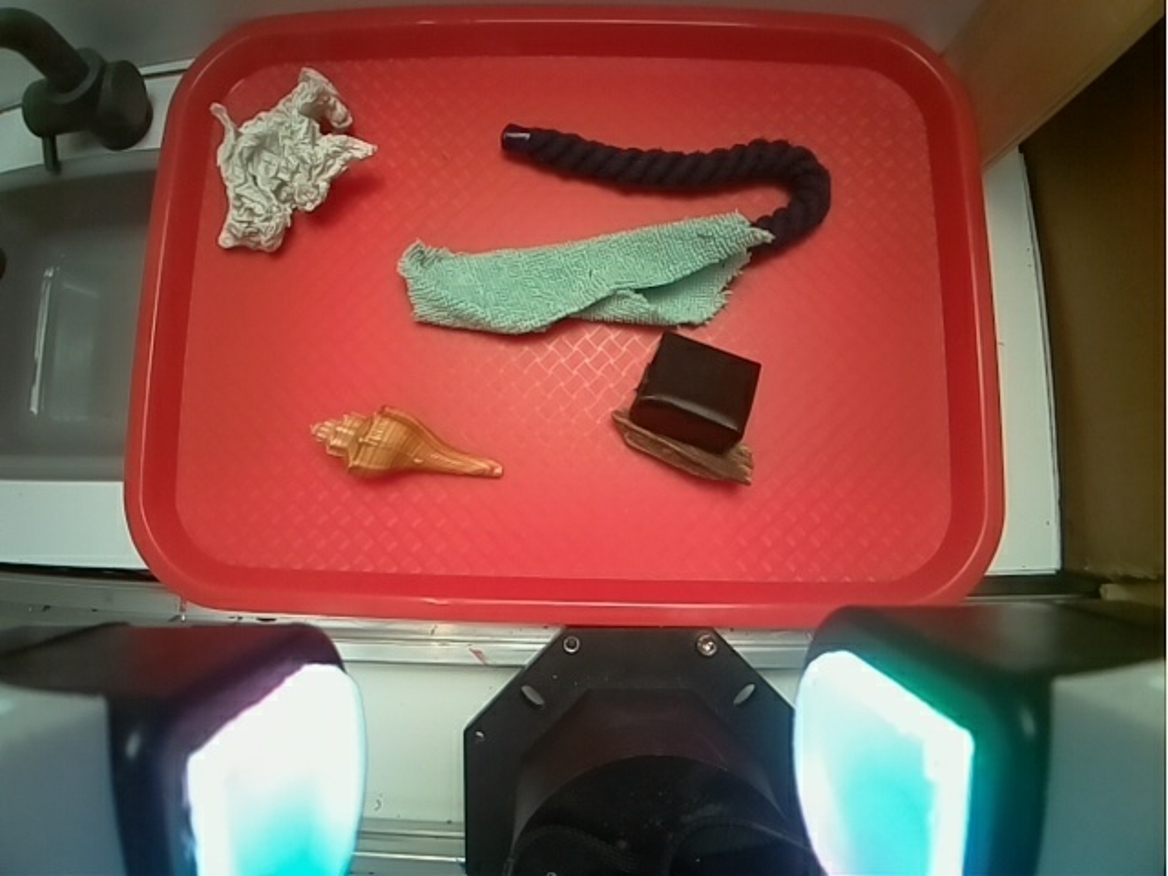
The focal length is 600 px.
**Estimate, in the real 3D scene, the distance from the red tray at (x=548, y=592) to the shell at (x=395, y=444). Use cm.**
9.7 centimeters

**Please report the distance between the lens and the crumpled white paper wad. Use cm.**
28.0 centimeters

**For the black block, is its width over 12 centimeters? Write 1 for yes and 0 for no.**
0

**What's the distance from my viewpoint to the teal cloth? Use cm.**
28.3 centimeters

